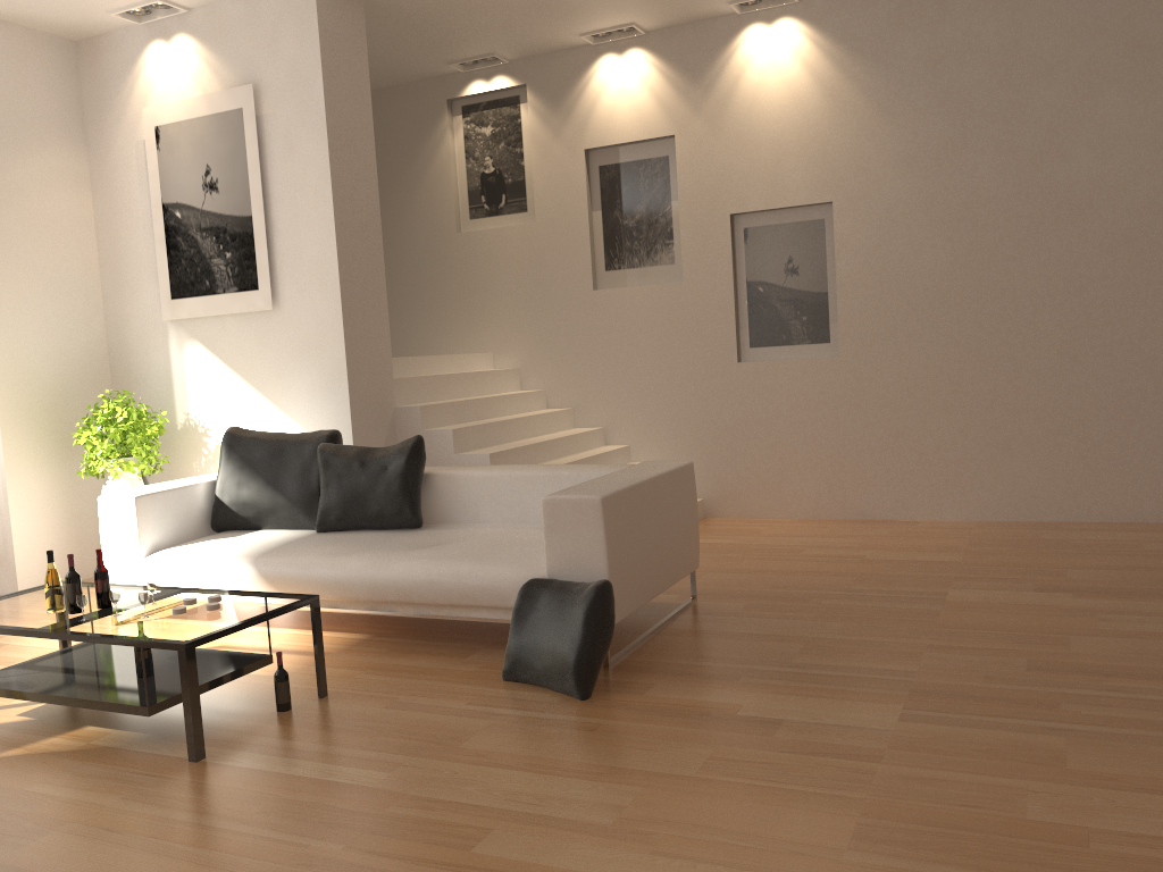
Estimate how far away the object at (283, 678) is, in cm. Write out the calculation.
Edges: (279, 650), (284, 711)
Real size ~ 24.4 cm
Size in the image = sqrt((284 - 279)**2 + (711 - 650)**2) = 61 px
Focal length ~ 1010 px
Depth = focal length * real size / size in the image = 1010 * 24.4 / 61 = 404.0 cm
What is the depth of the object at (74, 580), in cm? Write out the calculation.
Edges: (68, 553), (76, 614)
Real size ~ 24.8 cm
Size in the image = sqrt((76 - 68)**2 + (614 - 553)**2) = 62 px
Depth = focal length * real size / size in the image = 1010 * 24.8 / 62 = 404.0 cm
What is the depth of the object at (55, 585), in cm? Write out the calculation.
Edges: (50, 550), (56, 612)
Real size ~ 25.8 cm
Size in the image = sqrt((56 - 50)**2 + (612 - 550)**2) = 62 px
Depth = focal length * real size / size in the image = 1010 * 25.8 / 62 = 420.3 cm
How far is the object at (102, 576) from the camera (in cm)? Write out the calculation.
Edges: (98, 549), (105, 609)
Real size ~ 25.0 cm
Size in the image = sqrt((105 - 98)**2 + (609 - 549)**2) = 60 px
Depth = focal length * real size / size in the image = 1010 * 25.0 / 60 = 420.8 cm
